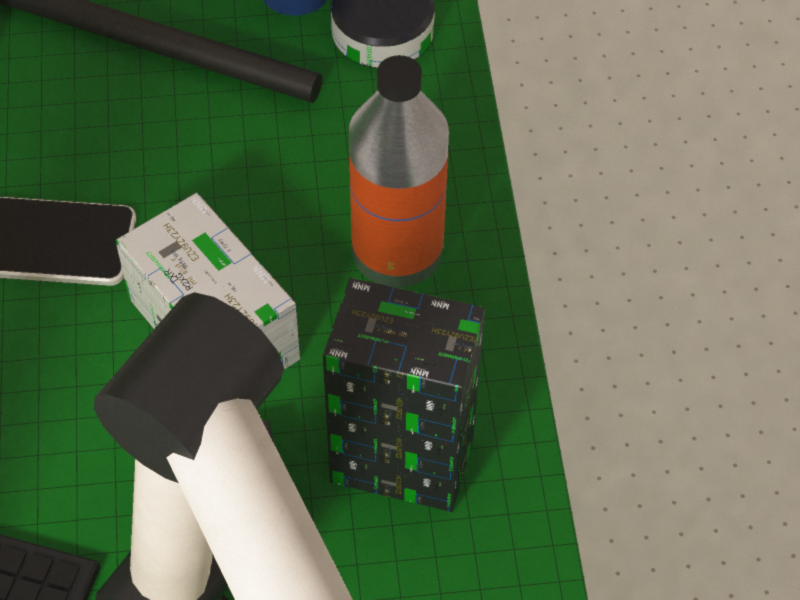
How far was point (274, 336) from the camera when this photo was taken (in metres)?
1.199

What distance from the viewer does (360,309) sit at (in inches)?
42.13

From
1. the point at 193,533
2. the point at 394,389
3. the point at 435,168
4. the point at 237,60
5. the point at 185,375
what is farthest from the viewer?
the point at 237,60

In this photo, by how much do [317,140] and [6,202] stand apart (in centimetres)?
24.8

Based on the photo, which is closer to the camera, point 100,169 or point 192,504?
point 192,504

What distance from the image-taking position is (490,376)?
124.1cm

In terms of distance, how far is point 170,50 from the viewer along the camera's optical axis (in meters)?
1.391

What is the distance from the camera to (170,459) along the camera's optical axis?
76.5 centimetres

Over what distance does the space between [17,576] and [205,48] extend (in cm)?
47.0

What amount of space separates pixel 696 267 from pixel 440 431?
1045mm

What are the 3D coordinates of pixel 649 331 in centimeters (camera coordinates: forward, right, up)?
(202.0, 29.5, -3.7)

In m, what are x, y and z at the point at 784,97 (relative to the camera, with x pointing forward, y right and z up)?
(2.224, 0.501, 0.264)

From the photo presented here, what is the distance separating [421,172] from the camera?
1174mm

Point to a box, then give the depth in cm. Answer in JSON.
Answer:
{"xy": [401, 392], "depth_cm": 106.3}

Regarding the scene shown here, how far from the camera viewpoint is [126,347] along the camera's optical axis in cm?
125.2

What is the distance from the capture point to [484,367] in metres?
1.245

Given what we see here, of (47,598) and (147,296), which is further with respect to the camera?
(147,296)

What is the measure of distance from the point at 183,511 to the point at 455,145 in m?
0.575
